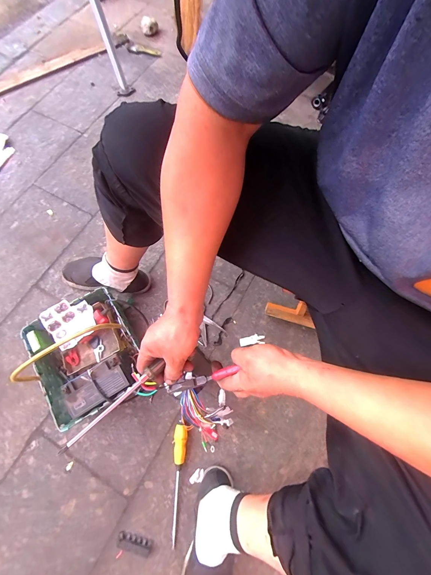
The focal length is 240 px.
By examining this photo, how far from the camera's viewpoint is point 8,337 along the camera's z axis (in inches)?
28.81

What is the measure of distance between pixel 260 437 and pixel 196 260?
550 mm

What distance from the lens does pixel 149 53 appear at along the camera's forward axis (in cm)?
128.0

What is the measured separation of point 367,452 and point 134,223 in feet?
1.567

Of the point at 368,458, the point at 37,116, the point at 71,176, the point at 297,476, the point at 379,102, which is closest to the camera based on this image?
the point at 379,102

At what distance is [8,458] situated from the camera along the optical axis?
2.067 feet

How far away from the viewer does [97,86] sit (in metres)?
1.178

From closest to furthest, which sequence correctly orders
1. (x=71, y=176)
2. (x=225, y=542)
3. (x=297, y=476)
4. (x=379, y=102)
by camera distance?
1. (x=379, y=102)
2. (x=225, y=542)
3. (x=297, y=476)
4. (x=71, y=176)

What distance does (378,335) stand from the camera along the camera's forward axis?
31.0 centimetres

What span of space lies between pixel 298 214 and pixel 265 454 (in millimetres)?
593

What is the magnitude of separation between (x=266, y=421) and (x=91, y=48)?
2006 millimetres

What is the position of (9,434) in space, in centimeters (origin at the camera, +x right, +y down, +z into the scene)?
(-55.1, 39.1, 64.3)

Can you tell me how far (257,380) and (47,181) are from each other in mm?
1070

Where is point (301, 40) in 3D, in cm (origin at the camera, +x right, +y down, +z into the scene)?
(6.6, -19.0, 18.7)

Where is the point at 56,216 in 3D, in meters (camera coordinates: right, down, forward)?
(-0.575, -0.256, 0.873)

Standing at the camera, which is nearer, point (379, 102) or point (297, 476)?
point (379, 102)

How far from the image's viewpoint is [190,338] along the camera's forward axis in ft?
1.158

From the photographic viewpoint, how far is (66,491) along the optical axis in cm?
60.3

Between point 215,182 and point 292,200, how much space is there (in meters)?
0.146

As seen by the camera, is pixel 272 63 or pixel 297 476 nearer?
pixel 272 63

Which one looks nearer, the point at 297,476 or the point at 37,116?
the point at 297,476

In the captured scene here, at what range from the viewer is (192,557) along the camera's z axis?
50.8 cm

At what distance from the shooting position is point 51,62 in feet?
3.839
